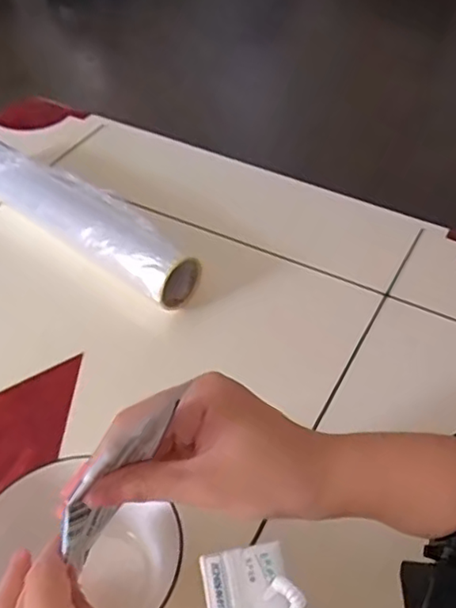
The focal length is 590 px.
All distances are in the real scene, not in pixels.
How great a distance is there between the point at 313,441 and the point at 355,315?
0.27 meters

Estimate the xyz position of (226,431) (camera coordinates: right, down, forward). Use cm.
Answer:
(0.0, 6.0, 27.2)

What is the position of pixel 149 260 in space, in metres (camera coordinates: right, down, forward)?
(-0.065, -0.034, 0.505)

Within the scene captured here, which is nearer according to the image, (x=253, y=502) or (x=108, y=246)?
(x=253, y=502)

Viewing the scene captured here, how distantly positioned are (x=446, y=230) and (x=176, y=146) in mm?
317

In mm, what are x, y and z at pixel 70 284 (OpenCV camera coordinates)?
(-138, -15, 536)

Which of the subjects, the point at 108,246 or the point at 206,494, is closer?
the point at 206,494

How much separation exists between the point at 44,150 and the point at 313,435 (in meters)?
0.52

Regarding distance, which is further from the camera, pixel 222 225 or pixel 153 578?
pixel 222 225

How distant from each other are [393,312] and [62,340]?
0.979 feet

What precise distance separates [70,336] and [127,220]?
113mm

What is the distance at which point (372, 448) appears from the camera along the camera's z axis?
291 mm

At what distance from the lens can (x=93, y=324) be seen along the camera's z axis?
0.52 meters

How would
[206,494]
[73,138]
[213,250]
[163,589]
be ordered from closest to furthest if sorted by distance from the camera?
[206,494] < [163,589] < [213,250] < [73,138]

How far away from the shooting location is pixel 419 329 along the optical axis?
0.54 metres

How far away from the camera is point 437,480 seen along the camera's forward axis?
0.912 ft

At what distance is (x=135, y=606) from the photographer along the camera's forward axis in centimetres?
32.2

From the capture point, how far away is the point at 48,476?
347mm

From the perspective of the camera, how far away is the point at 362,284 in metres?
0.55

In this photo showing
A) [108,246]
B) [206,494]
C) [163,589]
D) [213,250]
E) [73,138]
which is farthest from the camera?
[73,138]

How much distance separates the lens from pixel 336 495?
275 mm

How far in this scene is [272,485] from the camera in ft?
0.89
